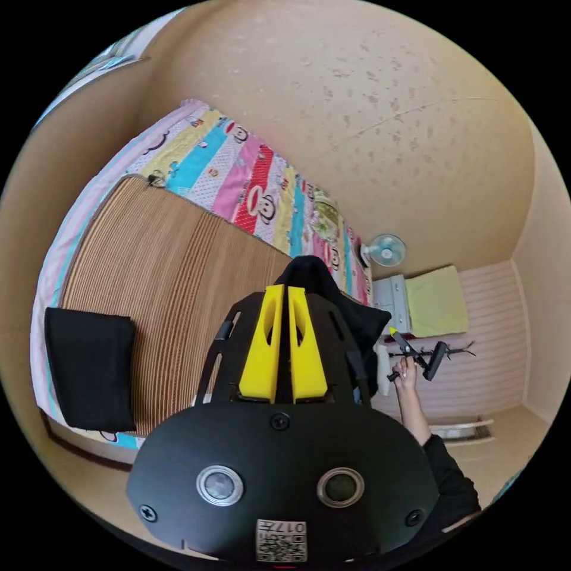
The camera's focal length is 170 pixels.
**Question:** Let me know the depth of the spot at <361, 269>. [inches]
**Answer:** The spot at <361, 269> sits about 57.9 inches away.

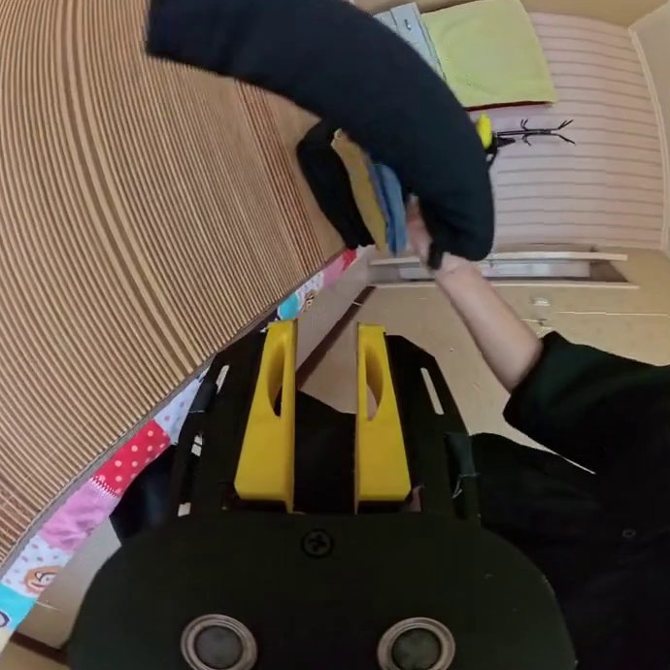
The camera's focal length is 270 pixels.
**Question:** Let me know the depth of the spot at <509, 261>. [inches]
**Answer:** The spot at <509, 261> sits about 73.8 inches away.

